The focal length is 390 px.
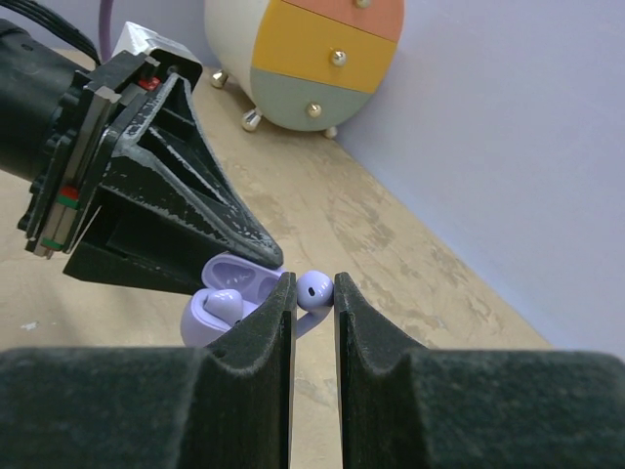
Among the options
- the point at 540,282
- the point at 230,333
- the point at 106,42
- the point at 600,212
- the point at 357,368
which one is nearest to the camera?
the point at 357,368

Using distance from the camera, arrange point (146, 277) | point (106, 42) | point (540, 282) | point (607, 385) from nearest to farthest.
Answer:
point (607, 385), point (146, 277), point (106, 42), point (540, 282)

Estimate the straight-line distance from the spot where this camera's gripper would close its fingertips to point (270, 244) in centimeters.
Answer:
3.7

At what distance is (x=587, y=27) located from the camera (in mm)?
424

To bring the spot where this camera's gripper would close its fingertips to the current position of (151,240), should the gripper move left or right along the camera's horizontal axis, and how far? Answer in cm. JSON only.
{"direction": "left", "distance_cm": 7.3}

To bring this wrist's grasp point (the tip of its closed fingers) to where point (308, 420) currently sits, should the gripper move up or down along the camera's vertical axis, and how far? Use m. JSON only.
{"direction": "down", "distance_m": 0.116}

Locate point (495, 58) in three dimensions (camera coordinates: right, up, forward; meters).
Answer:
(0.229, 0.236, 0.493)

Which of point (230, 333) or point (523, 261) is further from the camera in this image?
point (523, 261)

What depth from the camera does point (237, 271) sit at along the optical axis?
171 millimetres

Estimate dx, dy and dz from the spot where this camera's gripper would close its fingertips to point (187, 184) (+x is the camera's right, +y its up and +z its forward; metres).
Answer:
(-0.056, 0.040, 0.018)

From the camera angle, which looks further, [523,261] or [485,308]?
[523,261]

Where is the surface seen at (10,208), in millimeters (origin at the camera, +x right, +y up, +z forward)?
(-246, 25, 302)

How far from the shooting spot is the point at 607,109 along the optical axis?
425 mm

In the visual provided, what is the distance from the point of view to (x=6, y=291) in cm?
25.6

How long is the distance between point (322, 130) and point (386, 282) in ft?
1.10

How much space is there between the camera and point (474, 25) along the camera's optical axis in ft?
1.65

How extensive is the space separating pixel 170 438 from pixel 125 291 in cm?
29.3

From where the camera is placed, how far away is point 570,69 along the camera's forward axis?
0.44 m

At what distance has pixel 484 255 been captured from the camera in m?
0.55

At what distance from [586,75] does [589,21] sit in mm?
57

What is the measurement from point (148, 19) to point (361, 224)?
454 mm

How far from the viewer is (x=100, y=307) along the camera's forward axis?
0.902 feet

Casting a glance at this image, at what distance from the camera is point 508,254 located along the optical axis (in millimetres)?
525

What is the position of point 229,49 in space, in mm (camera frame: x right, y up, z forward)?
(-118, 253, 506)

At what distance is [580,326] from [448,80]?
371 mm

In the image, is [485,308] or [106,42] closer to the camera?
[106,42]

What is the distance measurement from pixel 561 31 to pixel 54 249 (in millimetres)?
542
